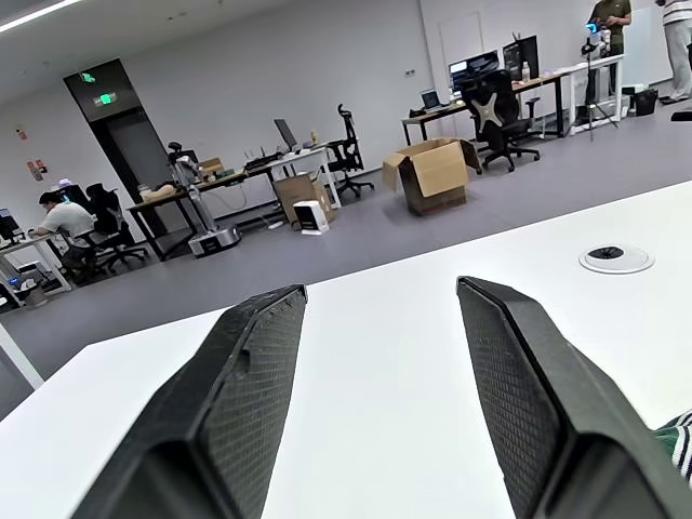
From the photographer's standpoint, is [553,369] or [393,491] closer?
[553,369]

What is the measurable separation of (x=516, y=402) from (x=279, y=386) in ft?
0.171

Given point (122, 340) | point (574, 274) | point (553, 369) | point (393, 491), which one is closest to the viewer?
point (553, 369)

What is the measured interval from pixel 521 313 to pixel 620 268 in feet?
1.165

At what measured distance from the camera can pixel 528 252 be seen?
1.353 feet

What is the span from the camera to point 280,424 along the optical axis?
0.257 ft

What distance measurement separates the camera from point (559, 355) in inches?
2.31

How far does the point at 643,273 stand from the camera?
1.055 ft

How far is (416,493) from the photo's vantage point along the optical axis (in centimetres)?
19.4

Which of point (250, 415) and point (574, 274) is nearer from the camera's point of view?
point (250, 415)

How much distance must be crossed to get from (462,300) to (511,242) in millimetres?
402

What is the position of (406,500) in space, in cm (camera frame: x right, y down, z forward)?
(2.7, 13.0, 19.2)

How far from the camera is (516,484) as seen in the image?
65 millimetres

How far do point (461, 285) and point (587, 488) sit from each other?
5.2cm

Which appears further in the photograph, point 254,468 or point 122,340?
point 122,340

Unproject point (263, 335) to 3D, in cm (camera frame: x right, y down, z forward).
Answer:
(-2.1, 1.3, 7.1)

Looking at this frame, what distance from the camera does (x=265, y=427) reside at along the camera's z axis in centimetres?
7.0

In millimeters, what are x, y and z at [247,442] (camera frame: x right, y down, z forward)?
(-22, 32, 63)

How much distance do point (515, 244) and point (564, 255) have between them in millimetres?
66

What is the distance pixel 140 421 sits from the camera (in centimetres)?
5.5

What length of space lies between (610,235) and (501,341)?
1.422 feet

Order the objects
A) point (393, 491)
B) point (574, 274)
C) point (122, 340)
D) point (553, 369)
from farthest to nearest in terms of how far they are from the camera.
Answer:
1. point (122, 340)
2. point (574, 274)
3. point (393, 491)
4. point (553, 369)

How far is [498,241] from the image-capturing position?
1.519 ft
